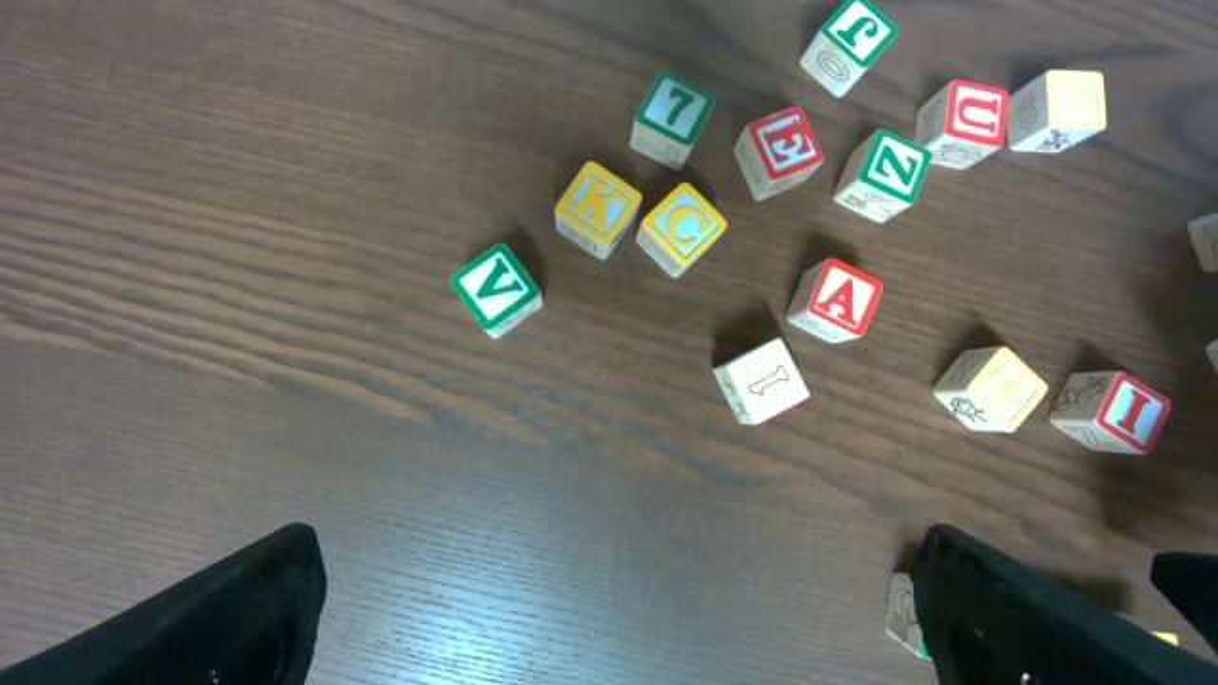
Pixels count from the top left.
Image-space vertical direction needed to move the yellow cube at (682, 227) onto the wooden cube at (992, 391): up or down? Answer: down
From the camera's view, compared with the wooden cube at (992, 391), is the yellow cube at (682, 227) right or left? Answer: left
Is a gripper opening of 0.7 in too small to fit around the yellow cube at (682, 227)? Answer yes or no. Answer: yes
